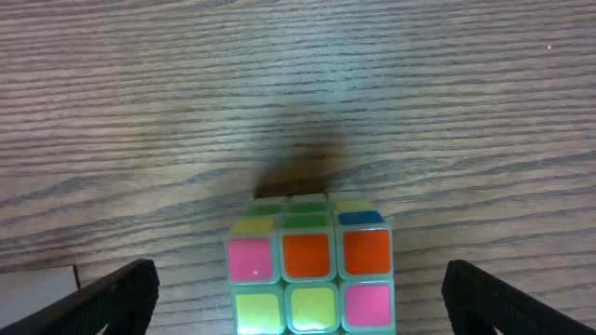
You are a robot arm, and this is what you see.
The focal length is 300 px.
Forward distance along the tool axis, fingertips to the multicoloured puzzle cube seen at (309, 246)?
About 0.7 cm.
